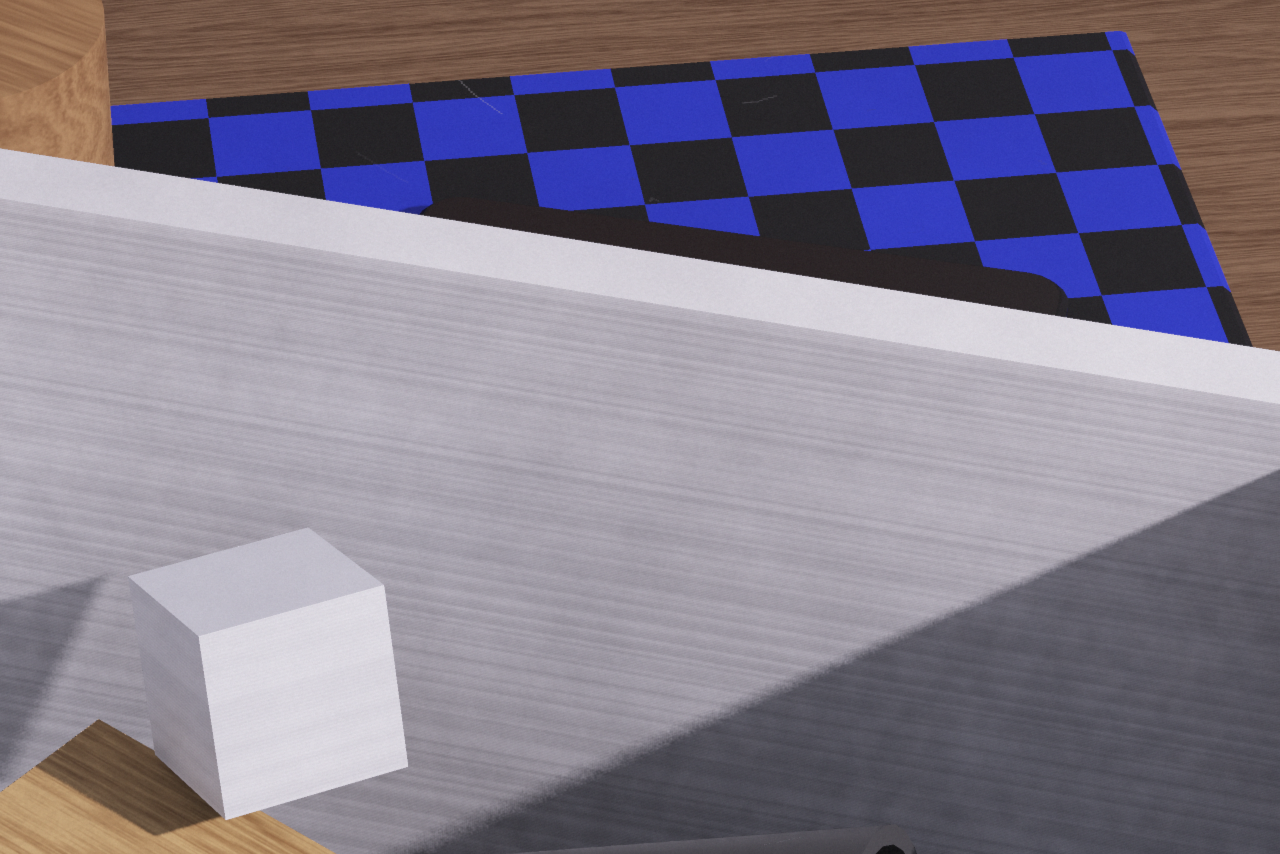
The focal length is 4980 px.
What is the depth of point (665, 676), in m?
0.83
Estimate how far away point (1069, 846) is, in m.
0.83
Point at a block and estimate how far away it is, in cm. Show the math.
Location: (268, 672)
Edges: (236, 547), (304, 796)
Apparent span = sqrt((304 - 236)^2 + (796 - 547)^2) = 258 px
Physical span ≈ 4.3 cm
Distance from the camera = focal length * physical span / apparent span = 4980 * 4.3 / 258 = 83.0 cm
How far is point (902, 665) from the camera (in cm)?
81.1
